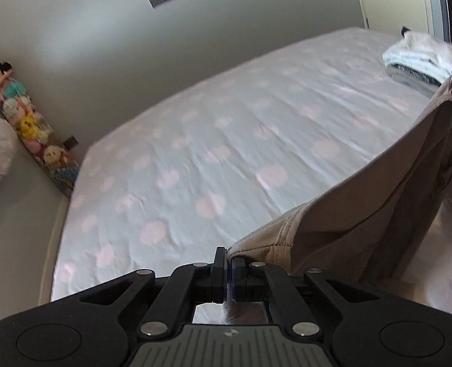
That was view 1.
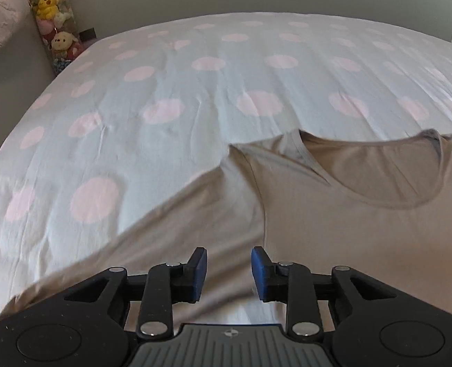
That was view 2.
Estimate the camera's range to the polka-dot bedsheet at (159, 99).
About 0.4 metres.
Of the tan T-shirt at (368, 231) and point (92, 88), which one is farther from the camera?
Point (92, 88).
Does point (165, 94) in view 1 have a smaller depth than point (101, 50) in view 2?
No.
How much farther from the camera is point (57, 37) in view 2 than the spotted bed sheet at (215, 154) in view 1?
0.6 metres.
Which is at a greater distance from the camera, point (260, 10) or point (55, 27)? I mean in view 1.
Point (260, 10).
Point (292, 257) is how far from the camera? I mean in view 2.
About 0.2 metres.
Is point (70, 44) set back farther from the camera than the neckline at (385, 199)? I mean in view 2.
Yes.
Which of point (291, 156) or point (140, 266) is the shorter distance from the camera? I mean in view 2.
Point (140, 266).
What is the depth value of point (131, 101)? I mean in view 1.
About 1.9 metres.
